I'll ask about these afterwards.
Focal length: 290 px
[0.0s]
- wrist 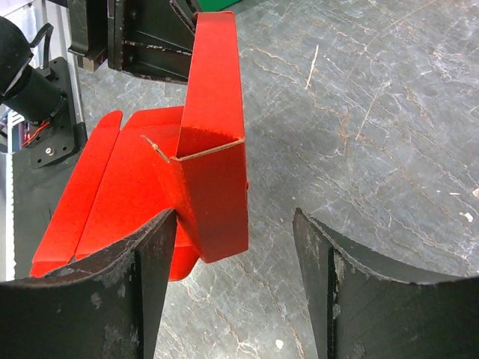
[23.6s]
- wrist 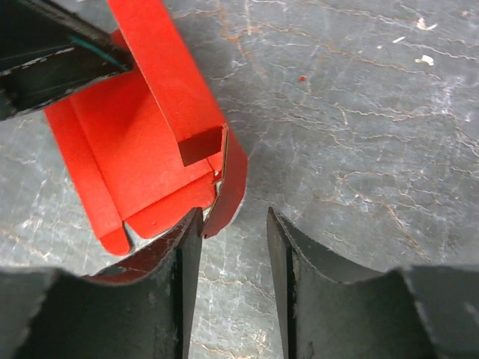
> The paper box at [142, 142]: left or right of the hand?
left
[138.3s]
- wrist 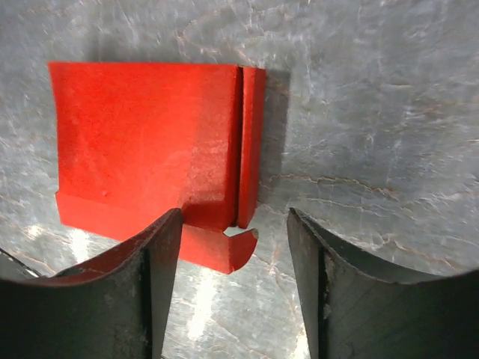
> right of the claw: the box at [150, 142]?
No.
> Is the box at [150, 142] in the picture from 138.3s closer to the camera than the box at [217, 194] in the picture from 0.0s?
No.
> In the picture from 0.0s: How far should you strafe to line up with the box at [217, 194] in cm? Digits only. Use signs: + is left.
0.6
